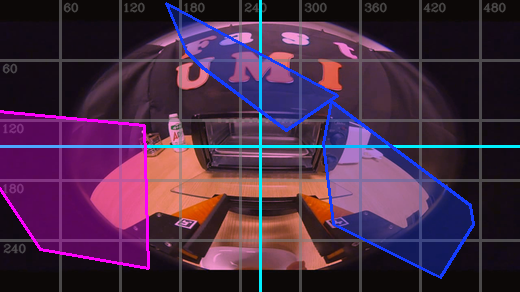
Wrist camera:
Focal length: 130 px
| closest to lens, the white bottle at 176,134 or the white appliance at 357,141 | The white appliance. |
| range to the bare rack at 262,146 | 37.5 cm. |
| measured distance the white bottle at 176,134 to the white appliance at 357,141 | 63.9 cm. |
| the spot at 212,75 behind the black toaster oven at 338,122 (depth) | 36.9 cm. |
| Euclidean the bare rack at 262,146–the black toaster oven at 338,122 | 21.5 cm. |
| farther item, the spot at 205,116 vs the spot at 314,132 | The spot at 314,132. |
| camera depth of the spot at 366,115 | 68.1 cm. |
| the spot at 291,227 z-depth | 19.5 cm. |
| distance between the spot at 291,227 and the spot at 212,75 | 86.6 cm. |
